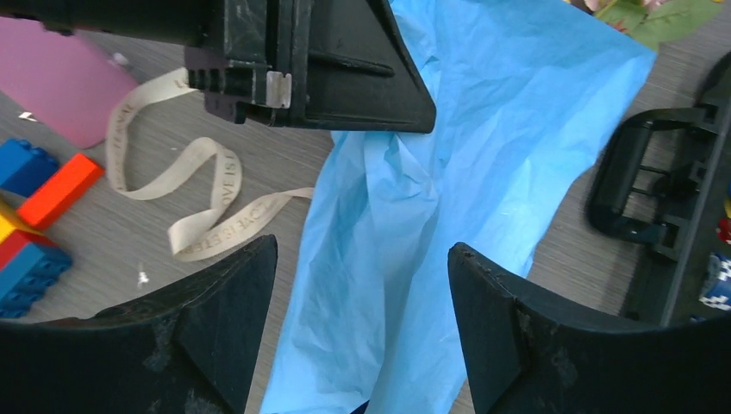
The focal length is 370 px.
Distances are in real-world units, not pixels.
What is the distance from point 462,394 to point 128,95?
1.361 ft

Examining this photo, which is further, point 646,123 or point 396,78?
point 646,123

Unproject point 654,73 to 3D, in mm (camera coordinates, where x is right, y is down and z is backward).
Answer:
(299, -140, -384)

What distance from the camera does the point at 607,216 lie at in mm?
317

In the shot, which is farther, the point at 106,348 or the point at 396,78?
the point at 396,78

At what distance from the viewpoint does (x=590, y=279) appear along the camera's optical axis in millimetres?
323

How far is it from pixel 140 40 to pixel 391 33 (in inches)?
15.40

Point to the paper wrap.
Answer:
(483,129)

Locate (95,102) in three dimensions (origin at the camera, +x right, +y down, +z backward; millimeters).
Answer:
(-256, -100, -346)

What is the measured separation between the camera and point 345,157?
320 millimetres

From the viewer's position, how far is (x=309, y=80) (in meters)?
0.132

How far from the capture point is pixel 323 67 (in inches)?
5.24

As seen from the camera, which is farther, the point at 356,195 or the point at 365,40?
the point at 356,195

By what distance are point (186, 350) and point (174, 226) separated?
272 mm

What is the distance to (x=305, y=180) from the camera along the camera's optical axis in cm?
35.6

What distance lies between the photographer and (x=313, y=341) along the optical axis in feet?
0.909

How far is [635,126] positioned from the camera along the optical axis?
33.8 centimetres

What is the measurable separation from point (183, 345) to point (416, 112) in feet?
0.422
